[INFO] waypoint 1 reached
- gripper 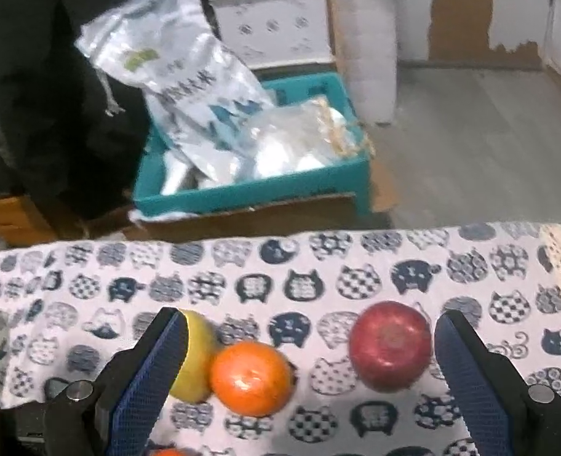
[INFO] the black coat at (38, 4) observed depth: 45.5 centimetres.
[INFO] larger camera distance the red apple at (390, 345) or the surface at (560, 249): The surface at (560, 249).
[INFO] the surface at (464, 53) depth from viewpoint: 139.1 centimetres.
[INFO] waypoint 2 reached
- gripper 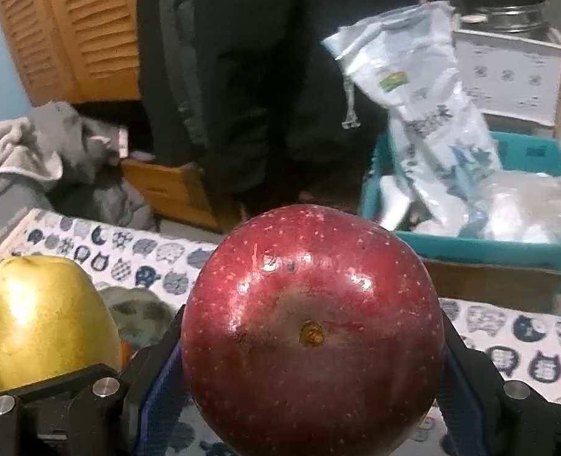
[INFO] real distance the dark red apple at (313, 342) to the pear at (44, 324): 10.0 centimetres.
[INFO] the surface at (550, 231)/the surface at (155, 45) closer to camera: The surface at (550, 231).
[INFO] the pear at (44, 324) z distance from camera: 11.4 centimetres.
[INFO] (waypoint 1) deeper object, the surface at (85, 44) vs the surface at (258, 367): The surface at (85, 44).
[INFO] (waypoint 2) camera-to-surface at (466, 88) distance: 61.8 centimetres.
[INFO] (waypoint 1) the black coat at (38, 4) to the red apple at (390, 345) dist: 69.6 centimetres.
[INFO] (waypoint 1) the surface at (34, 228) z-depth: 92.4 centimetres.
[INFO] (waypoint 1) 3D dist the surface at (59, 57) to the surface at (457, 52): 150.9 centimetres.
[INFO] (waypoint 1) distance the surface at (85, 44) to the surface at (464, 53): 150.8 centimetres.
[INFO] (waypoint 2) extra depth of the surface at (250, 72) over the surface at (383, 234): 46.7 centimetres.
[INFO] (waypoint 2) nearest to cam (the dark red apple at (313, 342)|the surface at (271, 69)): The dark red apple at (313, 342).
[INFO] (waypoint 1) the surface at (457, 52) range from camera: 139.0 centimetres.
